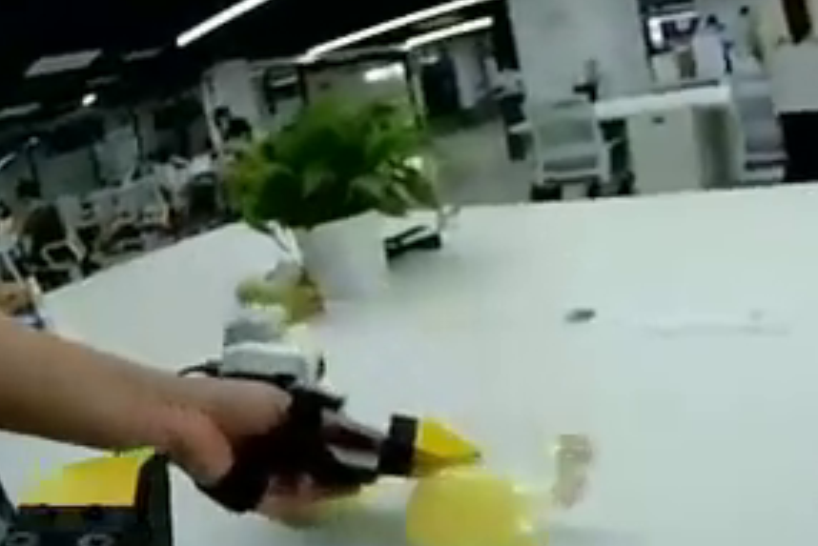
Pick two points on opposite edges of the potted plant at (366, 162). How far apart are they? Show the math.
Physical size: about 27.0 cm
Edges: (295, 236), (410, 117)
Size in pixels = sqrt((410 - 295)^2 + (236 - 117)^2) = 165 px
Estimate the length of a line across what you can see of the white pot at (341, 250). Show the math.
Physical size: about 12.6 cm
Edges: (306, 271), (381, 251)
Size in pixels = sqrt((381 - 306)^2 + (271 - 251)^2) = 78 px
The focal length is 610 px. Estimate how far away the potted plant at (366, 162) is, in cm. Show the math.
Distance from the camera = focal length * physical size / size in pixels = 610 * 27.0 / 165 = 99.8 cm
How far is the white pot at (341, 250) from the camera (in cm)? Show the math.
Distance from the camera = focal length * physical size / size in pixels = 610 * 12.6 / 78 = 98.5 cm
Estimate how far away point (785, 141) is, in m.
2.610
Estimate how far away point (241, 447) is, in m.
0.332
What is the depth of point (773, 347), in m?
0.519
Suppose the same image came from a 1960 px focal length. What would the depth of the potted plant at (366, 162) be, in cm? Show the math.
Distance from the camera = focal length * physical size / size in pixels = 1960 * 27.0 / 165 = 320.7 cm
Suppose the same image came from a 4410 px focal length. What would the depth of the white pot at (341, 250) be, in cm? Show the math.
Distance from the camera = focal length * physical size / size in pixels = 4410 * 12.6 / 78 = 712.4 cm
